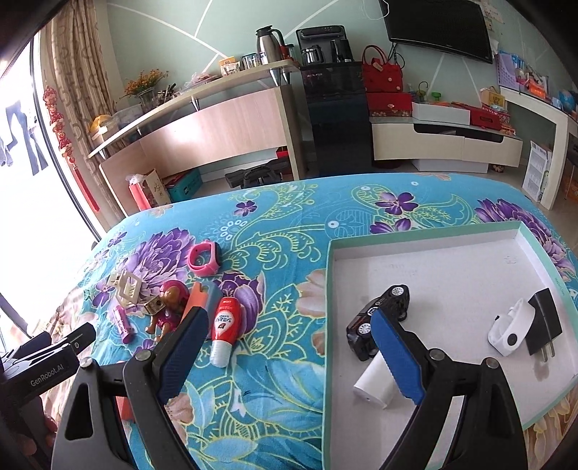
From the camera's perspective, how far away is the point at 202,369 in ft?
0.601

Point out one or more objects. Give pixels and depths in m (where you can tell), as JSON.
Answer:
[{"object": "white tray", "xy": [470, 260], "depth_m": 0.196}, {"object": "black toy car", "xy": [391, 302], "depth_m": 0.163}, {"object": "white strap", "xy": [509, 329]}, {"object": "white cylinder", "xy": [372, 383], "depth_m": 0.112}, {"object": "TV bench", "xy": [444, 141], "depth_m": 0.975}, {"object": "black plug", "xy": [542, 318]}]

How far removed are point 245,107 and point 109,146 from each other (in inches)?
41.32

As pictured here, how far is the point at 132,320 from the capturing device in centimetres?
24.4

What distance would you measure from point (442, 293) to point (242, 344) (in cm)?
20.8

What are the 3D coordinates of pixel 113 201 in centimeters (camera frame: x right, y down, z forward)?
(-123.9, -33.8, 118.9)

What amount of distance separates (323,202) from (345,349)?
229 mm

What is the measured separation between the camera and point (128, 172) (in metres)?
1.219

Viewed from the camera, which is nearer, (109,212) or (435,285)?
(435,285)

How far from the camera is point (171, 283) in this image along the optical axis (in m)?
0.236

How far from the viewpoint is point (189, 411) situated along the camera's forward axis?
0.490ft

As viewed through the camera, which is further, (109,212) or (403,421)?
(109,212)

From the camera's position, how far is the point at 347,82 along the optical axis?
853 millimetres

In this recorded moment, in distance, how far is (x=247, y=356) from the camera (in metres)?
0.190

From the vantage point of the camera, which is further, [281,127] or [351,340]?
[281,127]

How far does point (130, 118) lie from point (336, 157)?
1473 mm

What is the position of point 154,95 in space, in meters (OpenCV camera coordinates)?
(-1.024, -1.174, 1.169)

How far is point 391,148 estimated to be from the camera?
109.8 cm
